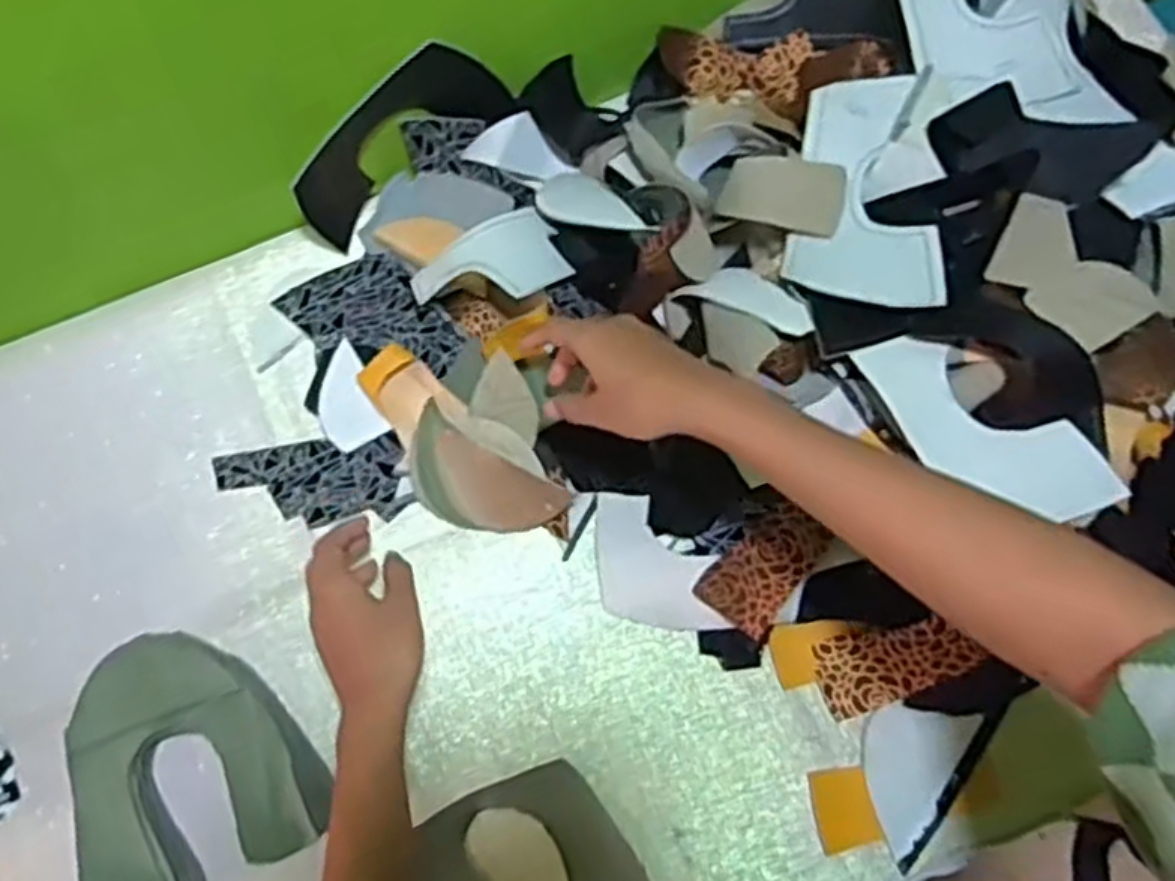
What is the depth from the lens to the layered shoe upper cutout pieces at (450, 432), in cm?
68.6
